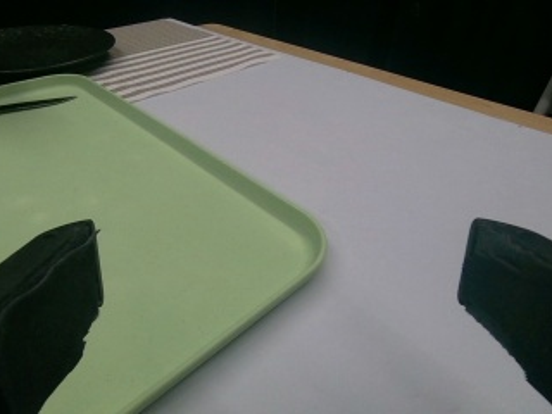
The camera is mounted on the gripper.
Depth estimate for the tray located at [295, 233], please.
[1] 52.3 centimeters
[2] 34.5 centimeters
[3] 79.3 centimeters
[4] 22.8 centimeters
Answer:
4
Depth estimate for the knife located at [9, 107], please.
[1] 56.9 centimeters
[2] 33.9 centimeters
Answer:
2
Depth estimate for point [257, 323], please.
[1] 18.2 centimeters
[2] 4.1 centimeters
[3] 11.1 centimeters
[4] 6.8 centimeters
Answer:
1
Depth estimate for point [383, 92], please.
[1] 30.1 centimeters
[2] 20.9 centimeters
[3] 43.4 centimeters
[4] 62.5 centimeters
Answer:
3
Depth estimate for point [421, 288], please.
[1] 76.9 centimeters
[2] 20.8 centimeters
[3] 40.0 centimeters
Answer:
2
